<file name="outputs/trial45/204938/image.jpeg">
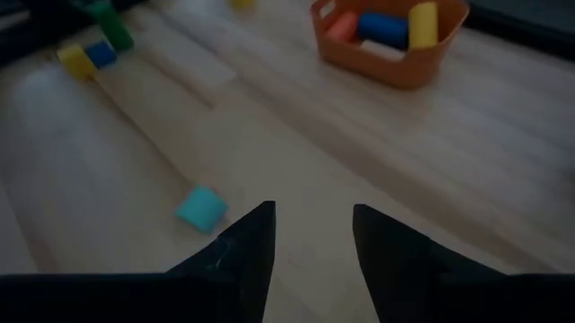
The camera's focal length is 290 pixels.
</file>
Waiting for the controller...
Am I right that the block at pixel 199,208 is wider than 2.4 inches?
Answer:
no
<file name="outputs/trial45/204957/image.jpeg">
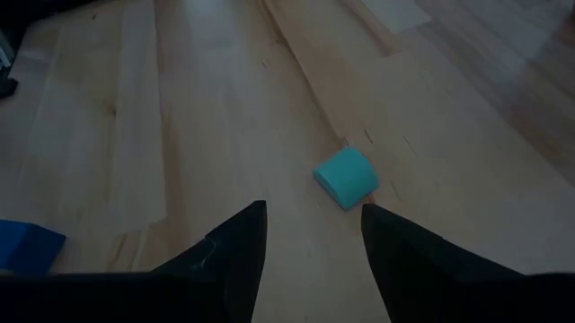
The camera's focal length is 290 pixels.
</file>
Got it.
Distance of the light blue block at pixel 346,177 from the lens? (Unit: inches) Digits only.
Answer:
7.3
